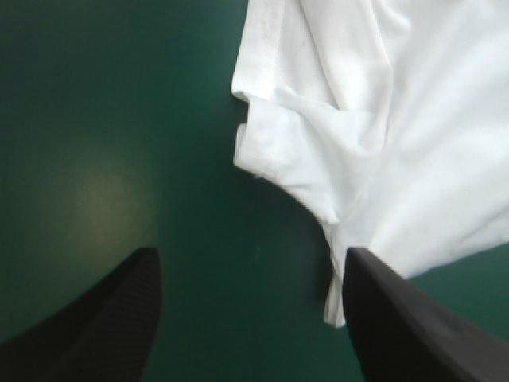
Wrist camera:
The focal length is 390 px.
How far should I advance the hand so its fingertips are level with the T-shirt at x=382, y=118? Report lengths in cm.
The T-shirt at x=382, y=118: 12.7 cm.
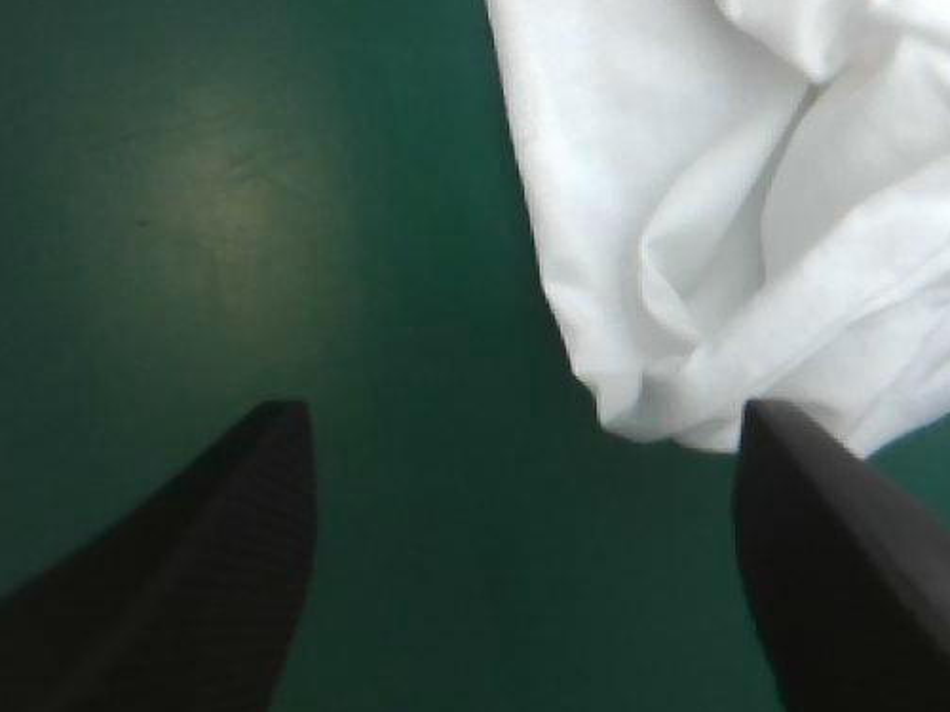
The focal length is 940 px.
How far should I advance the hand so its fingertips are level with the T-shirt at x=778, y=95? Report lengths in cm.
The T-shirt at x=778, y=95: 8.0 cm.
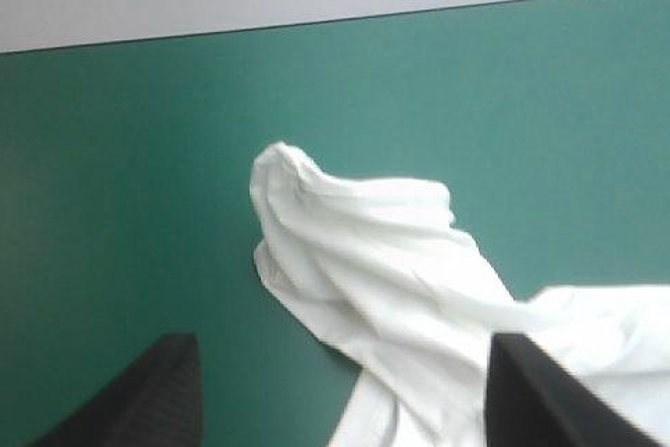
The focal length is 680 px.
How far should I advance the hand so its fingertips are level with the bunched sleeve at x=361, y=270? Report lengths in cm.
The bunched sleeve at x=361, y=270: 27.6 cm.
